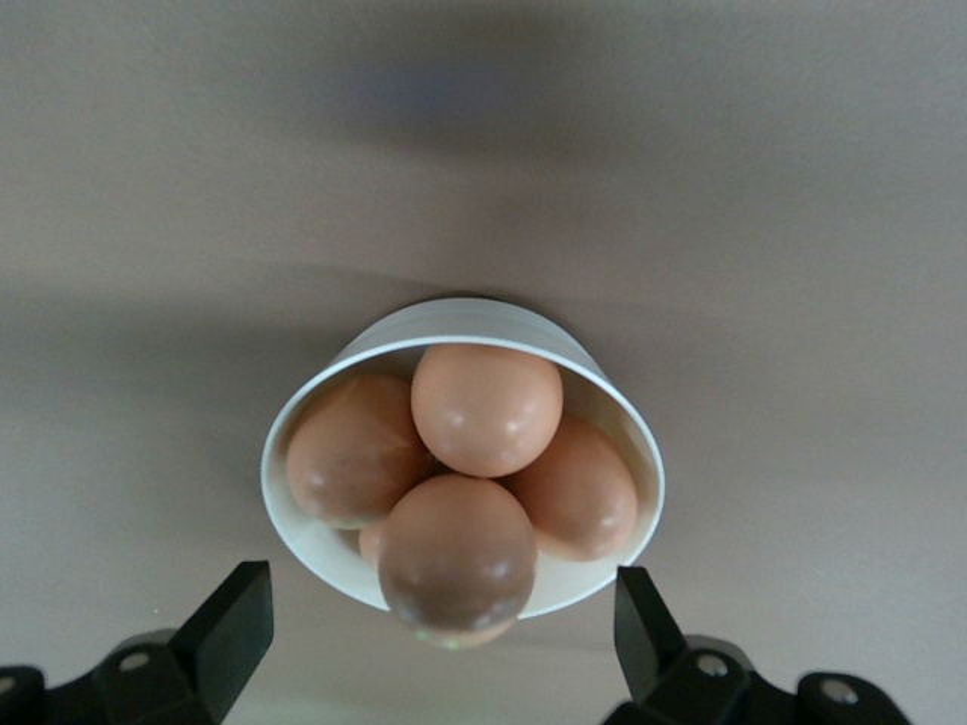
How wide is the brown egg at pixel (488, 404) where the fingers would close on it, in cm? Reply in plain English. Edge to edge, the brown egg at pixel (488, 404) spans 4.0 cm.
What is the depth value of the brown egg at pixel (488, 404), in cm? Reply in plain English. Relative to the camera, the brown egg at pixel (488, 404) sits at a depth of 15.2 cm.
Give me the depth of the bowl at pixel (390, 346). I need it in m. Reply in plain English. From where the picture was taken, the bowl at pixel (390, 346) is about 0.147 m away.
